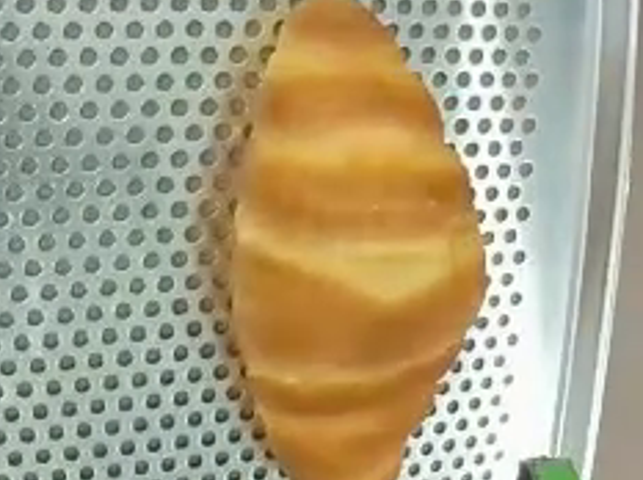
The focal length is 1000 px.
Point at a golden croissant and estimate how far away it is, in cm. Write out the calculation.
Location: (354, 260)
Opposite edges: (233, 259), (481, 259)
Span in the image = 481 - 233 = 248 px
Real span ≈ 6.3 cm
Distance = focal length · real span / span in the image = 1000 · 6.3 / 248 = 25.4 cm
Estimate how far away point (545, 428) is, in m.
0.32
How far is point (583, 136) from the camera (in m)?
0.30
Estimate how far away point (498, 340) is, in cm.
30.8
